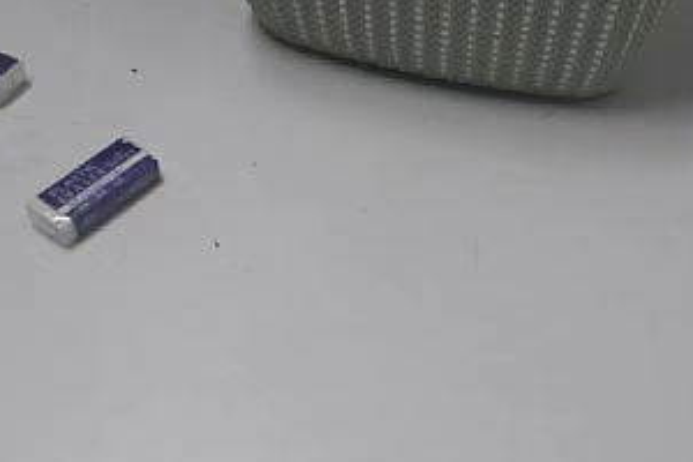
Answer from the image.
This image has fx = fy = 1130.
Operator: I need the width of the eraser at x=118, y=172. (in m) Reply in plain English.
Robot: 0.023 m, roughly.
